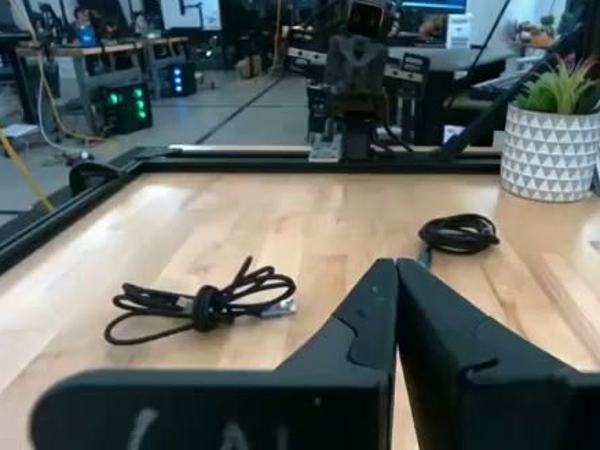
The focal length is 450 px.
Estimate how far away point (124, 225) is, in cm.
57.2
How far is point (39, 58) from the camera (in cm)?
408.1
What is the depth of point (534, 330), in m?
0.378
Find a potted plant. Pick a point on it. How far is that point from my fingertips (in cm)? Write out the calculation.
Where the fingertips would meet: at (393, 284), depth ≈ 11.0 cm
Potted plant: at (555, 119), depth ≈ 60.7 cm
Ahead = object depth − fingertip depth = 60.7 − 11.0 = 49.7 cm
Right of the fingertips ≈ 26.8 cm
Down from the fingertips ≈ -13.9 cm
Total distance = √(ahead² + right² + down²) = √(49.7² + 26.8² + (-13.9)²) = 58.2 cm
